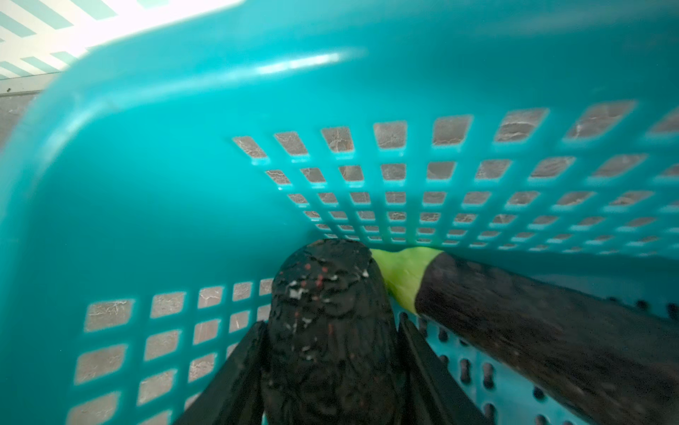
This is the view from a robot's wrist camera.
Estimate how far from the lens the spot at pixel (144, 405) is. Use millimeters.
Somewhere near 65 mm.
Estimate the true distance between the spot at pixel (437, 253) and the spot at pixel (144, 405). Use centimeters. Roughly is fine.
Close to 11 cm.
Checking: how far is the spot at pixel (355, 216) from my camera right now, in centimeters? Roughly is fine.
Somewhere near 9 cm.
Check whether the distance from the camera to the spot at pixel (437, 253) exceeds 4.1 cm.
yes
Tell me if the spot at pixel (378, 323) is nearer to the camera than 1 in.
no
